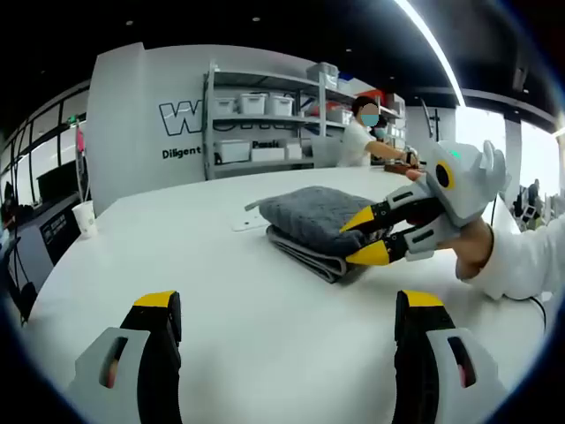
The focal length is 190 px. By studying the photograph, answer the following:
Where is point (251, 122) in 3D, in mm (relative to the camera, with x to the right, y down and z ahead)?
(-507, -1292, 2457)

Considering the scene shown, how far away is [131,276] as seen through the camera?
191 millimetres

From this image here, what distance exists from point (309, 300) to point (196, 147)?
2.516m

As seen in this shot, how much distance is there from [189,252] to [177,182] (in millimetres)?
2329

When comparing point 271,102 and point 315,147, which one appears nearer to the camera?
point 315,147

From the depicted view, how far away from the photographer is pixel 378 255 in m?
0.173

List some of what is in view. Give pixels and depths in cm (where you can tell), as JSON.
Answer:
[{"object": "grey towel", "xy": [317, 215], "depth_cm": 23.5}, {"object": "paper cup", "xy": [83, 217]}, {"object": "small white slip", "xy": [244, 222], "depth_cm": 38.0}, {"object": "person", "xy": [360, 132], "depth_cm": 135.8}, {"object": "white table", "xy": [221, 291], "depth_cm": 19.2}]

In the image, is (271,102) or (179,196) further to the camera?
(271,102)

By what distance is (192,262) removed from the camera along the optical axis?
9.55 inches

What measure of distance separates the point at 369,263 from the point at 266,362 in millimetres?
139

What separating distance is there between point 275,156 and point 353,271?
2371 mm

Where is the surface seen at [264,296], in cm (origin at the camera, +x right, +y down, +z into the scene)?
(-2.4, 9.2, 18.9)

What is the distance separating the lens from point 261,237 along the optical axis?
0.319 meters

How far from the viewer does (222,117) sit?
67.28 inches

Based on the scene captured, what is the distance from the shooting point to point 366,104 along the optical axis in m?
1.337

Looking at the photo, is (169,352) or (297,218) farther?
(297,218)

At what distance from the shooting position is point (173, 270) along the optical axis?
8.63 inches

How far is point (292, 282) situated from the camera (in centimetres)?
21.1
